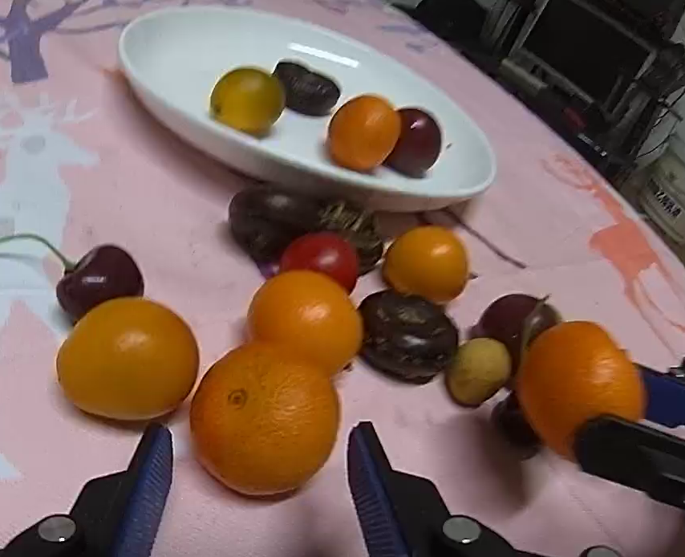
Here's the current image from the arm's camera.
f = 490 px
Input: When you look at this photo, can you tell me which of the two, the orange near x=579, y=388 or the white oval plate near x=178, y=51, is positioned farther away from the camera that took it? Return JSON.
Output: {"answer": "white oval plate"}
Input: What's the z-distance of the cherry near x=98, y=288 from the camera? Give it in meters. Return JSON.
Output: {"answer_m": 0.140}
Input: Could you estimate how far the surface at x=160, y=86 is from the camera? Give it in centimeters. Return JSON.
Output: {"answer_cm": 26.7}
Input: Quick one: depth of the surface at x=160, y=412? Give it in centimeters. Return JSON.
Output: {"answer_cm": 12.7}
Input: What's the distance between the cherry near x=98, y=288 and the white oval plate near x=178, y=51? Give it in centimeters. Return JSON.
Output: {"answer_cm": 23.6}
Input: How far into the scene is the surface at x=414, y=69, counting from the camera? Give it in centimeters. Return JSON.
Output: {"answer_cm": 51.3}
